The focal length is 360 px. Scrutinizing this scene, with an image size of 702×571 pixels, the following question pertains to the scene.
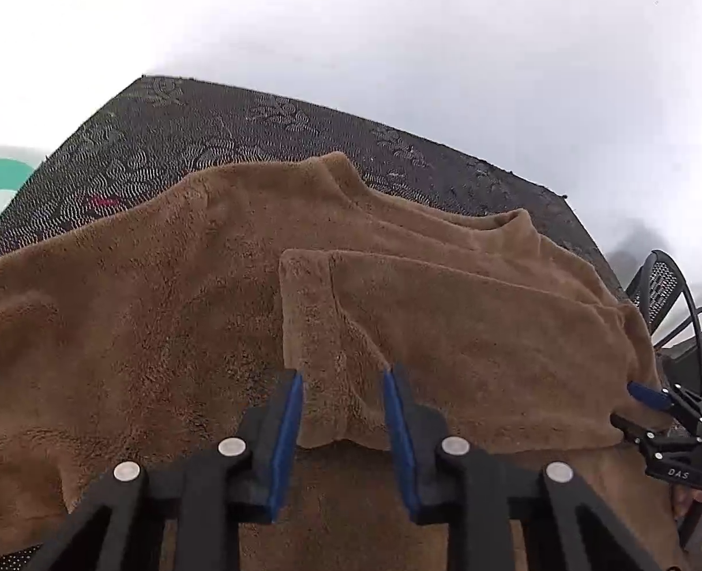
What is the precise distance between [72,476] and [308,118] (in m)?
0.430

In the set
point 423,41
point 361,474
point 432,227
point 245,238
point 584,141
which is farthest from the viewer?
point 584,141

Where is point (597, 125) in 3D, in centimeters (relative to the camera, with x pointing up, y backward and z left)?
(29.4, -49.2, -45.4)

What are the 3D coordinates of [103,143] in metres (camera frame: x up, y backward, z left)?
(0.133, -0.253, 0.228)

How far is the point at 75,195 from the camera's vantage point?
0.671 feet

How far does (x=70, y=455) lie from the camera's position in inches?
3.83

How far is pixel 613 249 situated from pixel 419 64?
72.7cm

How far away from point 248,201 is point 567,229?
1.702 feet

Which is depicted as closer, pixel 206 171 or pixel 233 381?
pixel 233 381

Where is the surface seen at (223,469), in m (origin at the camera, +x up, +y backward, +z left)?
(-0.039, -0.065, 0.027)

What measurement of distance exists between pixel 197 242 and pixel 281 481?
163 millimetres

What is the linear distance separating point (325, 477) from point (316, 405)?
0.035m

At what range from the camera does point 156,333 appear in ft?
0.504

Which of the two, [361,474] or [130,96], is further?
[130,96]

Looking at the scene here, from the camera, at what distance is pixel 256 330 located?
0.182m

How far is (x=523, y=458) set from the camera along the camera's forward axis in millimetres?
186

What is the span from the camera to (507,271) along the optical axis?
0.315 m

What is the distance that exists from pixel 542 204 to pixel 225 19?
1.851ft

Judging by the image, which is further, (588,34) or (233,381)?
(588,34)

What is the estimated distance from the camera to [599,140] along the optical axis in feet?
1.698

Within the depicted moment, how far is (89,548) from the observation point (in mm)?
40

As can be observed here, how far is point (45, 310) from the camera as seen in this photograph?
0.432 ft

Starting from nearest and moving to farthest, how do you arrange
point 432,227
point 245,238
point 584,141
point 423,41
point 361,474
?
point 361,474 → point 245,238 → point 432,227 → point 423,41 → point 584,141
